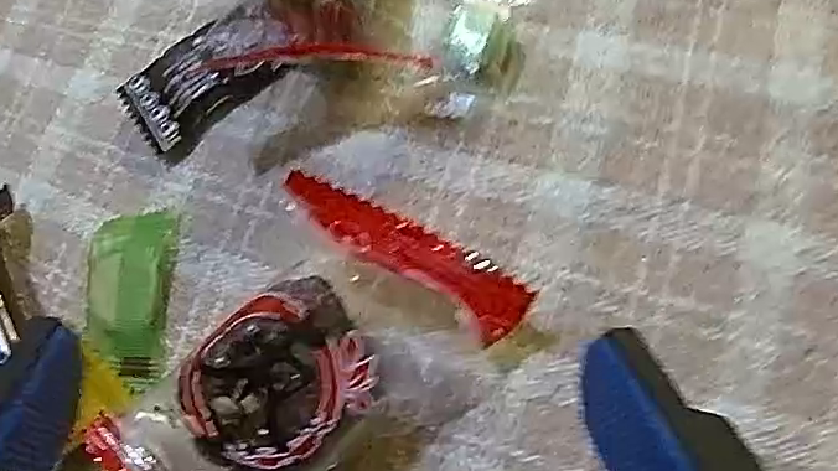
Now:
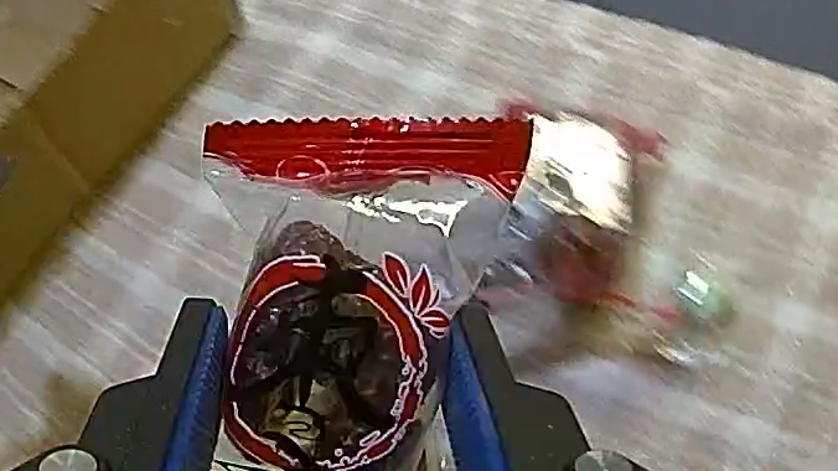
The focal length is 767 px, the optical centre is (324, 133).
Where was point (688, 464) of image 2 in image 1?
[478, 237]
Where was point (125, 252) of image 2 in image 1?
out of view
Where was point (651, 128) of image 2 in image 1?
out of view
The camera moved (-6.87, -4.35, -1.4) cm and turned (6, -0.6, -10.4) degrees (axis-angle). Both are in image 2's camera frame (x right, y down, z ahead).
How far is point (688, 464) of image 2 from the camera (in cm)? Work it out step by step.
In image 1: (478, 237)
Lens distortion: too large to triangulate
Depth by eye: about 17.7 cm
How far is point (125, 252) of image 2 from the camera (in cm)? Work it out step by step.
In image 1: out of view, so can't triangulate
Depth by eye: about 26.8 cm
